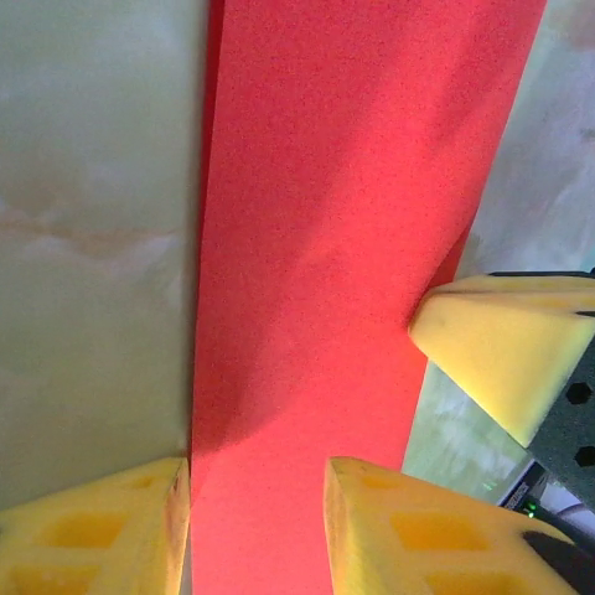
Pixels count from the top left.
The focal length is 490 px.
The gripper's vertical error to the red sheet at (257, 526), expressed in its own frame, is 37 mm down.
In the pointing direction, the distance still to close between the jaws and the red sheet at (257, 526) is 10 mm.
